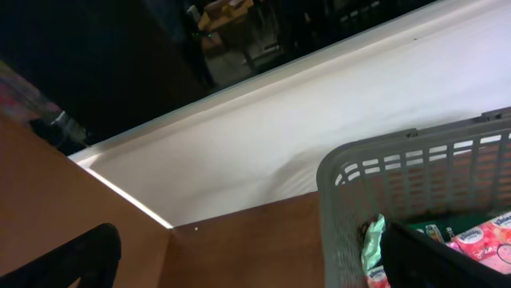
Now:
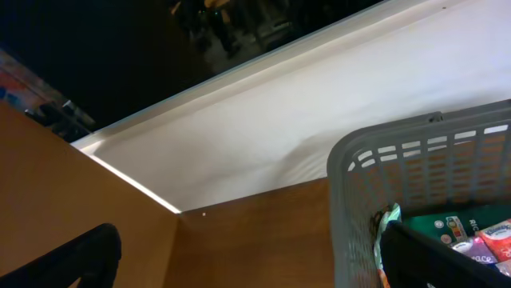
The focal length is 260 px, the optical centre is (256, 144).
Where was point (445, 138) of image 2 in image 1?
[421, 152]
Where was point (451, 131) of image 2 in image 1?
[426, 145]
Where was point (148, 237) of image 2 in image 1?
[140, 252]
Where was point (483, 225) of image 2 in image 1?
[458, 231]
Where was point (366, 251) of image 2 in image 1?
[353, 259]
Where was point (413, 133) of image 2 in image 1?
[393, 147]
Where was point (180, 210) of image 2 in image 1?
[172, 225]
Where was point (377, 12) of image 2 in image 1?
[358, 40]
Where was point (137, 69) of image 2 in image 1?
[137, 86]
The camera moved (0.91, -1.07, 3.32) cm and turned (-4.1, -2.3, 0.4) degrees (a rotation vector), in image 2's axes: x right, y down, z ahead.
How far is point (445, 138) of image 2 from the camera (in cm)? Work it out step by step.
Match in image 1: (421, 152)
Lens distortion: small
Without the rotation = (421, 152) rotated by (4.1, 2.3, -0.4) degrees = (436, 132)
Disparity in x = 436 - 445 = -9 px, too small to triangulate
Depth ≈ 40.3 cm
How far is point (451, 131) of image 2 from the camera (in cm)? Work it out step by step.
Match in image 1: (426, 145)
Lens distortion: small
Without the rotation = (426, 145) rotated by (4.1, 2.3, -0.4) degrees = (442, 125)
Disparity in x = 442 - 451 = -9 px, too small to triangulate
Depth ≈ 39.1 cm
